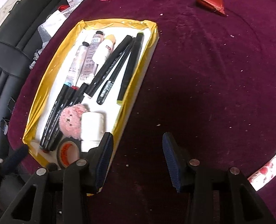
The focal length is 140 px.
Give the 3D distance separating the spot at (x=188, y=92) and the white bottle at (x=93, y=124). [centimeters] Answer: Approx. 15 cm.
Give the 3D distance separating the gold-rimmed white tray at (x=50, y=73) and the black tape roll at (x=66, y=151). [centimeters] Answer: Approx. 16 cm.
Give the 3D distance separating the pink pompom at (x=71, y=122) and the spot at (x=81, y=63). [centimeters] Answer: Approx. 13 cm.
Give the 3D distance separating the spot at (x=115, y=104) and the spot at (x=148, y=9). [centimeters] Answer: Approx. 25 cm.
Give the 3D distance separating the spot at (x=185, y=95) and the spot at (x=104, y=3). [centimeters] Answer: Approx. 37 cm.
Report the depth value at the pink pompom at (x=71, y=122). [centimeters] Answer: Approx. 21 cm.
